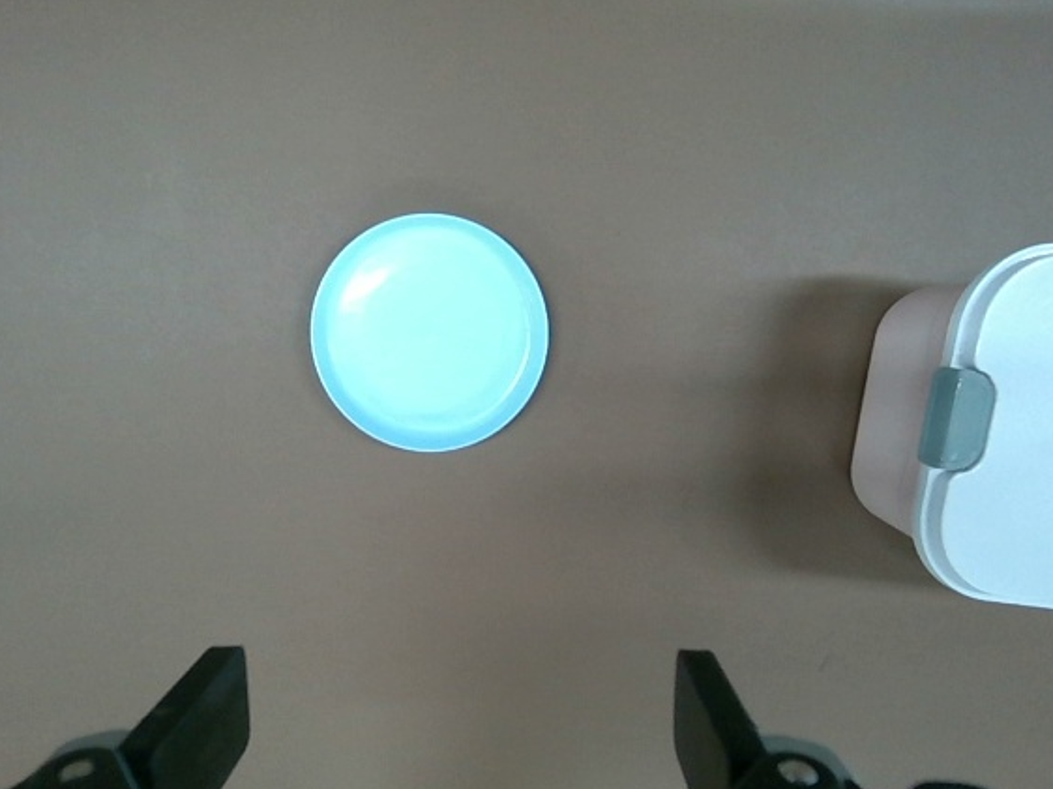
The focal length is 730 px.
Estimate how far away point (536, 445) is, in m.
0.606
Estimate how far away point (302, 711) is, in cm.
62.6
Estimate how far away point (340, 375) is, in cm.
58.0
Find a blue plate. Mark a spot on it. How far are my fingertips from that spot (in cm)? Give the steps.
Where the fingertips would meet: pixel (460, 691), depth: about 16.4 cm
Blue plate: pixel (431, 332), depth: about 58.3 cm
Ahead = object depth - fingertip depth = 58.3 - 16.4 = 41.9 cm
Right of the fingertips: about -4.9 cm
Down from the fingertips: about -12.9 cm
Distance = sqrt(ahead^2 + right^2 + down^2) = sqrt(41.9^2 + (-4.9)^2 + (-12.9)^2) = 44.1 cm
